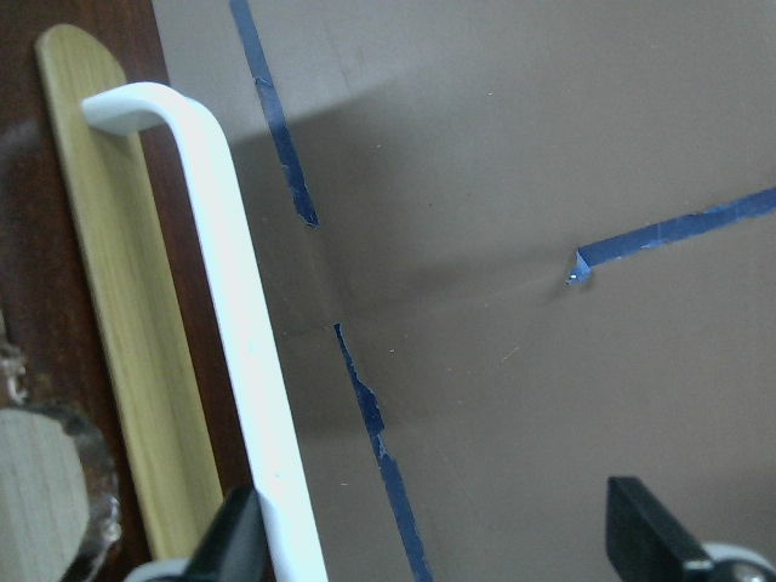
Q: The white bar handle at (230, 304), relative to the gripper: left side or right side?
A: Left.
